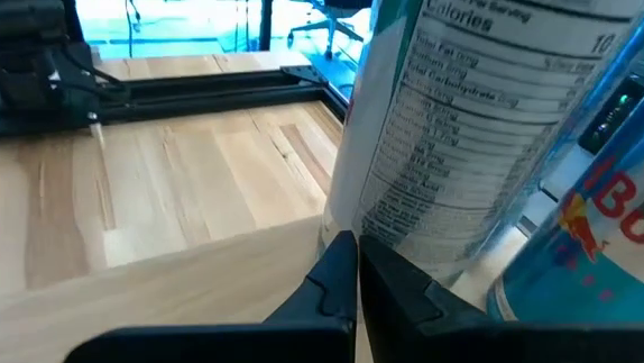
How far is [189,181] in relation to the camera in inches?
15.70

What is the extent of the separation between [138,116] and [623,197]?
48.6 cm

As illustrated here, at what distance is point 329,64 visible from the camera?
2.83 meters

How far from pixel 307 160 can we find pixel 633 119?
0.38 metres

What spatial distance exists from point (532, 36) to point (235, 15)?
3.26 metres

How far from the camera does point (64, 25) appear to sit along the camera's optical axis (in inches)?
14.68

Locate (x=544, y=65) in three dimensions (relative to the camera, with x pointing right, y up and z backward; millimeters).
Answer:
(48, 25, -76)

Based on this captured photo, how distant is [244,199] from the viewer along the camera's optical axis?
39.2cm

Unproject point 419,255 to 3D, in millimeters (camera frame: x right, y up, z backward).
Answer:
(31, -24, -116)

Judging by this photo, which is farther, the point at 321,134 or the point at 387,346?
the point at 321,134

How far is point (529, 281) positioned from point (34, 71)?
0.48 meters

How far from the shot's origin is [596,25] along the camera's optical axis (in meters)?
0.07

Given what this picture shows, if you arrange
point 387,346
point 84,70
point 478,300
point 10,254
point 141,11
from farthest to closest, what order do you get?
point 141,11, point 84,70, point 10,254, point 478,300, point 387,346

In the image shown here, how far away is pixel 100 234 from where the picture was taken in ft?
1.08

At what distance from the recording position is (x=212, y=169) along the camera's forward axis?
16.49 inches

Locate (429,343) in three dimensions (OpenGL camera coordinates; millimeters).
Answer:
(16, -24, -52)

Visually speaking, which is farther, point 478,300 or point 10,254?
point 10,254

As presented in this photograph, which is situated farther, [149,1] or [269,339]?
[149,1]

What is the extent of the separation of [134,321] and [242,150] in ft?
1.10

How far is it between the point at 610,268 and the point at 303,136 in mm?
418

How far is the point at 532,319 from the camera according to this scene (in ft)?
0.43

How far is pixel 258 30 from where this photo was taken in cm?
274.7

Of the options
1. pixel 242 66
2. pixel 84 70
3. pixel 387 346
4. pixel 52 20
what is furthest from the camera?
pixel 242 66
